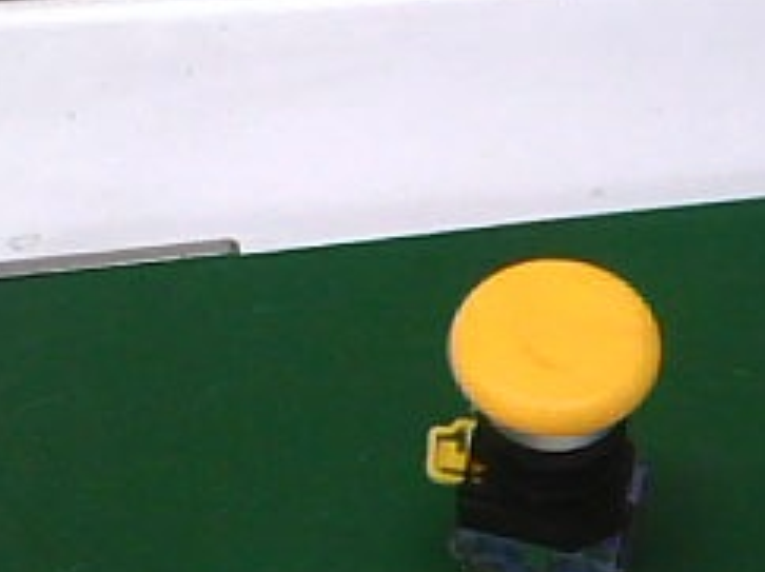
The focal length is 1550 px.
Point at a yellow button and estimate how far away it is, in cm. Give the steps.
Position in the image: (554, 346)
Edges: (450, 347), (659, 347)
Apparent size = 659 - 450 = 209 px
Actual size ~ 3.8 cm
Depth = focal length * actual size / apparent size = 1550 * 3.8 / 209 = 28.2 cm
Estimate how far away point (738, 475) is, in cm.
34.2
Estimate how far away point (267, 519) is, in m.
0.336
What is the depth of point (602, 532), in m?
0.302
